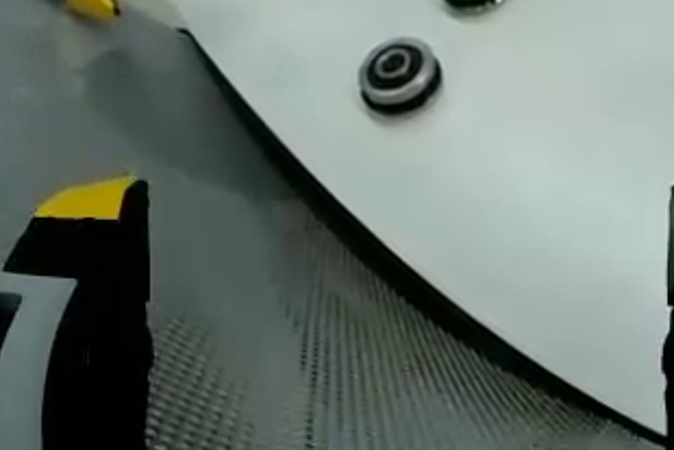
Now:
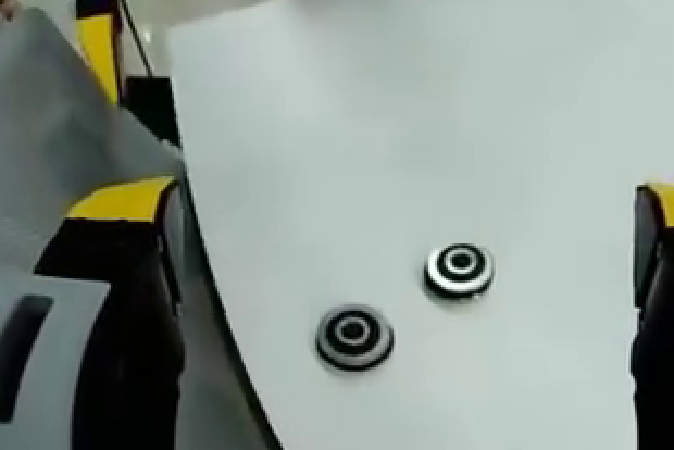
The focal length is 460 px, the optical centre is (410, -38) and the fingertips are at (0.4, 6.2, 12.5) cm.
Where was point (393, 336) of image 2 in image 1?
[436, 59]
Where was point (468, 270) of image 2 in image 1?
out of view
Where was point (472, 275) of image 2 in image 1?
out of view
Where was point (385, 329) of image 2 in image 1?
[427, 53]
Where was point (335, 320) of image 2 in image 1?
[374, 60]
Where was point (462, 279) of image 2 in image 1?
out of view
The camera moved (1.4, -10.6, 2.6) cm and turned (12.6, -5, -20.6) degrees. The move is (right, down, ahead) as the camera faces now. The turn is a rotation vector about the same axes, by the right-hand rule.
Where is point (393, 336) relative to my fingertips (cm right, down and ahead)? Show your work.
In image 1: (436, 59)
Lens distortion: too large to triangulate
Depth ≈ 20.1 cm
Right of the camera ≈ -0.9 cm
Down from the camera ≈ 21.6 cm
From the fingertips = (right, down, depth) − fingertips = (-0.9, 21.6, 20.1) − (0.4, 6.2, 12.5) = (-1.3, 15.4, 7.6) cm
If I closed now, would that point be between the fingertips? no
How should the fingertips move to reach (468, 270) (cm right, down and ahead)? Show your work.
In image 1: out of view, so can't triangulate
Depth ≈ 23.3 cm
Right of the camera ≈ 3.6 cm
Down from the camera ≈ 18.7 cm
From the fingertips = (right, down, depth) − fingertips = (3.6, 18.7, 23.3) − (0.4, 6.2, 12.5) = (3.2, 12.5, 10.8) cm
If I closed now, would that point be between the fingertips? no
